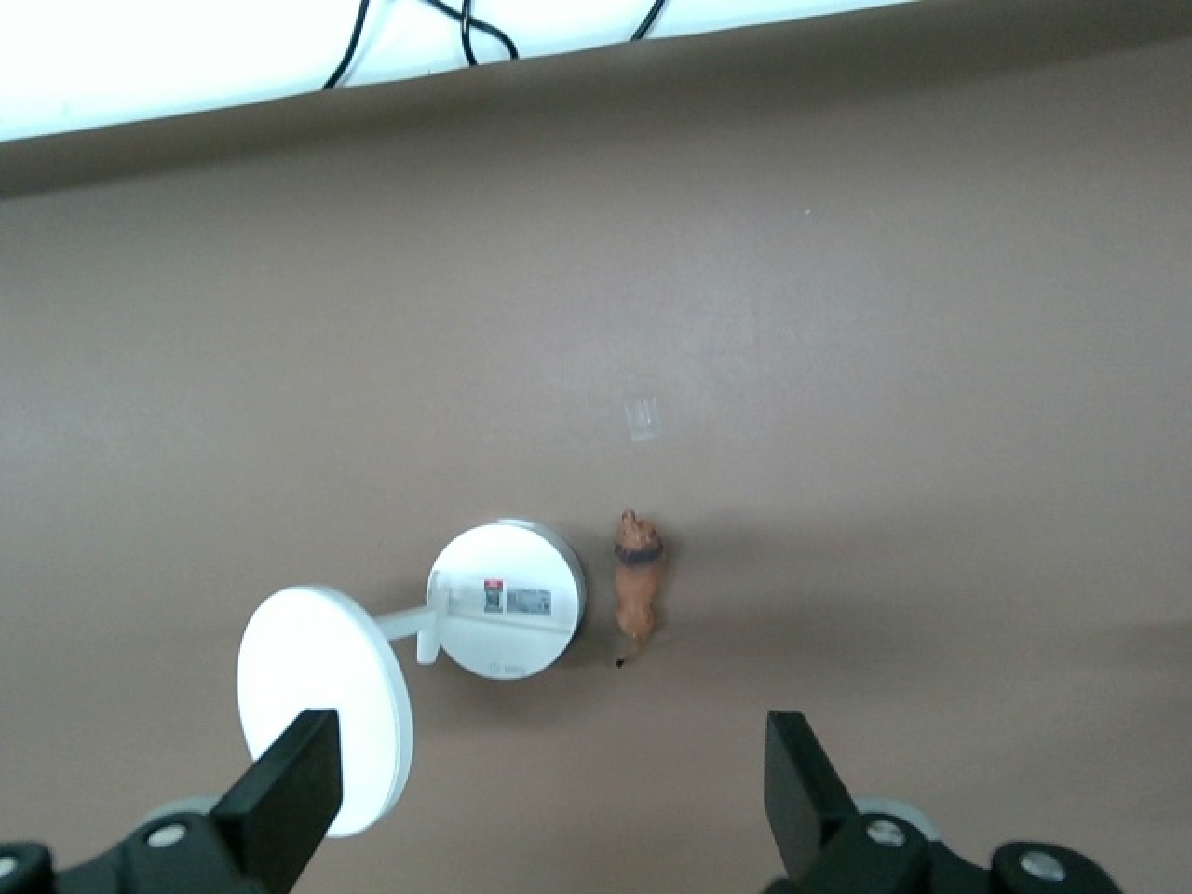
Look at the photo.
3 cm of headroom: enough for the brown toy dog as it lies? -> No
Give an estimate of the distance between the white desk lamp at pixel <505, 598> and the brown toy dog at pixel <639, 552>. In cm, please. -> 12.5 cm
